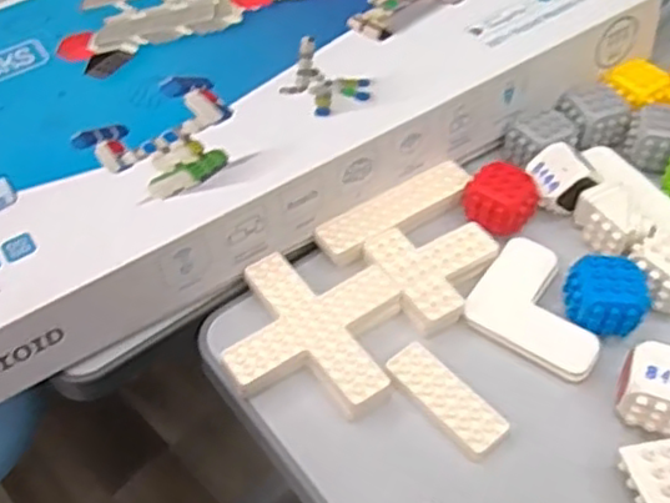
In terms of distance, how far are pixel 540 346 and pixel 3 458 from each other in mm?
502

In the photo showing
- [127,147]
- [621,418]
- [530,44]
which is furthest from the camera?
[530,44]

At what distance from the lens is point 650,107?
1.684ft

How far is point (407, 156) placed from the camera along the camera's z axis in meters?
0.473

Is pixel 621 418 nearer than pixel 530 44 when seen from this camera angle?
Yes

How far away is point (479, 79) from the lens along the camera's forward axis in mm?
482

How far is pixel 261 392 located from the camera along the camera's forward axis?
41.0cm

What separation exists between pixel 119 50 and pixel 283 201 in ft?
0.609

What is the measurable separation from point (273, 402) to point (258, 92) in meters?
0.191

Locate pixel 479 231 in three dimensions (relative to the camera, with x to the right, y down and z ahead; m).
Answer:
(0.081, -0.013, 0.461)

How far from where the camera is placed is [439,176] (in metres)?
0.491

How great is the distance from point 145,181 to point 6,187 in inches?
3.26

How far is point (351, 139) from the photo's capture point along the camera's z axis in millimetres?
448

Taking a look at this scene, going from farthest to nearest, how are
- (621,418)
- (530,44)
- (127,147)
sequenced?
(530,44) > (127,147) > (621,418)

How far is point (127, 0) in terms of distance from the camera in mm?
554

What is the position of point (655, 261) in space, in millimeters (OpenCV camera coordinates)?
(164, 3, 433)

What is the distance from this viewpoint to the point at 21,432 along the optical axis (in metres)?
0.690

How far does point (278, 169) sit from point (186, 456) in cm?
72.1

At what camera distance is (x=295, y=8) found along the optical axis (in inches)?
21.42

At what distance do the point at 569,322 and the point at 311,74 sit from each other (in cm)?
21.0

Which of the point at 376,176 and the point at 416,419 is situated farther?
the point at 376,176

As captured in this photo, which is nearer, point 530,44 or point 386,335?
point 386,335

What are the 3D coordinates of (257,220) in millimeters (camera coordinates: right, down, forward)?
(-44, -18, 429)
